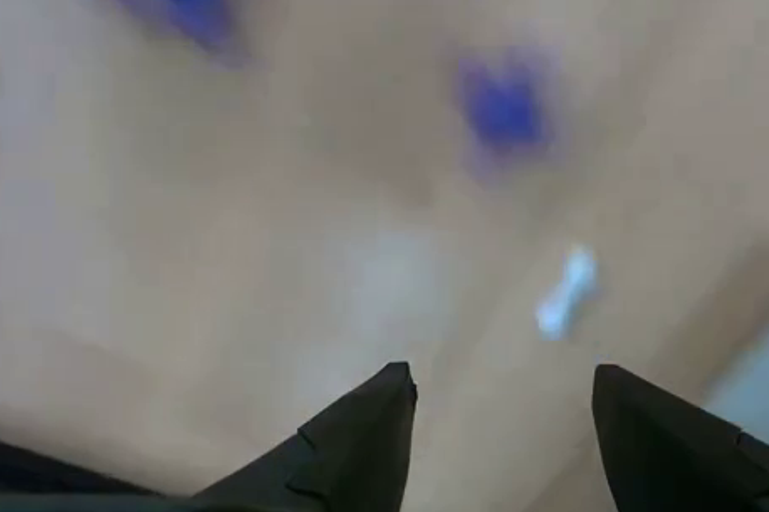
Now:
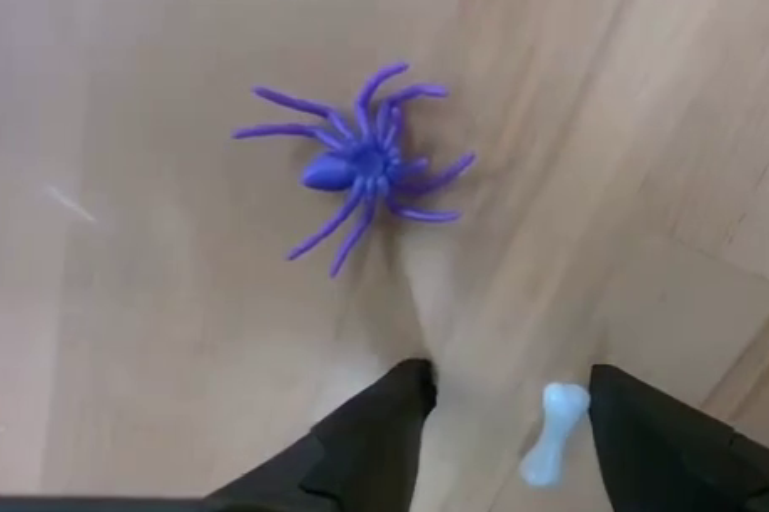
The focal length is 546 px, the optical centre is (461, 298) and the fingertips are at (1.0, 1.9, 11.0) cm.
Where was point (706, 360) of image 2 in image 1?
[689, 279]
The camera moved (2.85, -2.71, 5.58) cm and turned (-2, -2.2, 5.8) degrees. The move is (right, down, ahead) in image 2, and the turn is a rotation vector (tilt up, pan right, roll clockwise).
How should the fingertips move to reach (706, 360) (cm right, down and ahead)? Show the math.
In image 1: (689, 279)
Lens distortion: small
Corrected for the turn = (689, 279) rotated by (2, 2.2, -5.8) degrees = (710, 235)
Parallax in y = 235 - 360 = -125 px
Pixels from centre = 235 - 298 = -63 px
Depth = (focal length · move down - pixels from centre · move ahead) / parallax = (546 · (-2.71) - (-63) · 5.58) / (-125) = (-1479.66 - (-351.54)) / (-125) = -1128.12 / (-125) = 9.0 cm
Right of the camera = (x - centre x) · depth / focal length = (706 - 461) · 9.0 / 546 = 4.0 cm
Down from the camera = (y - centre y) · depth / focal length = (360 - 298) · 9.0 / 546 = 1.0 cm
Offset = (right, down, depth) - fingertips = (4.0, 1.0, 9.0) - (1.0, 1.9, 11.0) = (3.0, -0.9, -2.0) cm
Between the fingers? maybe
